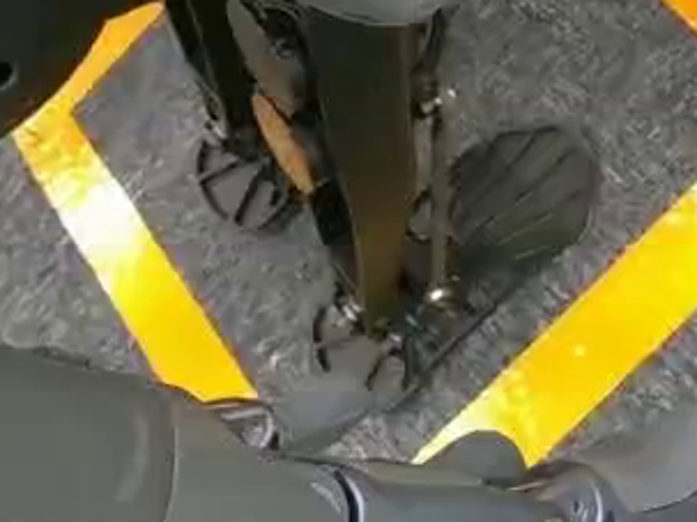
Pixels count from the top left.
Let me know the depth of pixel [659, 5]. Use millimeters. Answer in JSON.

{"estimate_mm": 683}

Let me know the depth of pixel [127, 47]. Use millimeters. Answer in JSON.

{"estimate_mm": 914}

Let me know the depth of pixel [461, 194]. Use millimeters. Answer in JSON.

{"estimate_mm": 716}

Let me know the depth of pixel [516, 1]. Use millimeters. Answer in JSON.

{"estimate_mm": 740}

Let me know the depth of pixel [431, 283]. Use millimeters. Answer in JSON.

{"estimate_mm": 668}

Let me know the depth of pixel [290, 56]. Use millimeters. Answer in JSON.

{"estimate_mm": 418}

